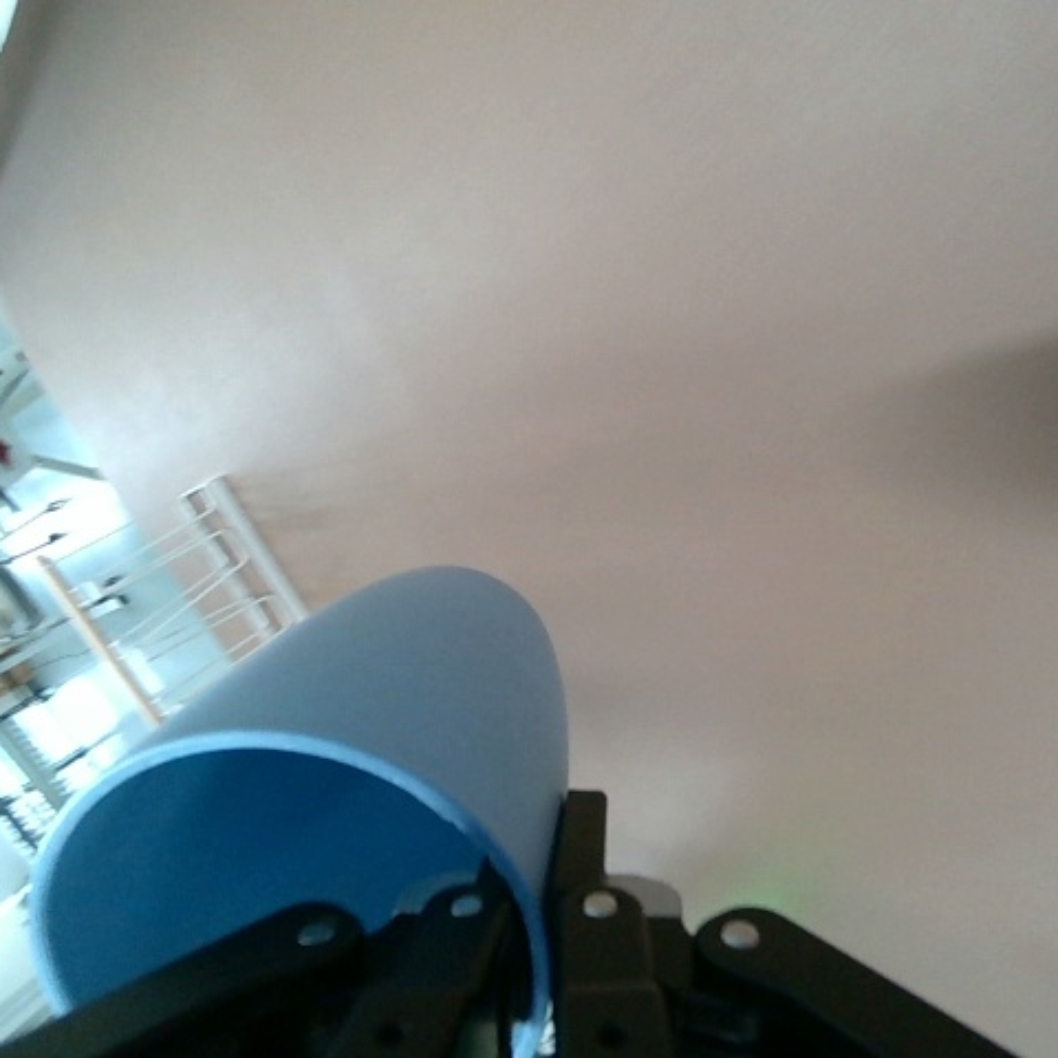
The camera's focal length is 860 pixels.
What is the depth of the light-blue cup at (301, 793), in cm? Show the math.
Real size ≈ 6.5 cm
Opposite edges: (105, 774), (555, 818)
Size in pixels = sqrt((555 - 105)^2 + (818 - 774)^2) = 452 px
Distance = focal length * real size / size in pixels = 860 * 6.5 / 452 = 12.4 cm
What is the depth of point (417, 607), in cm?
16.1
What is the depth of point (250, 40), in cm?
52.2
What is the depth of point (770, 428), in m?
0.43
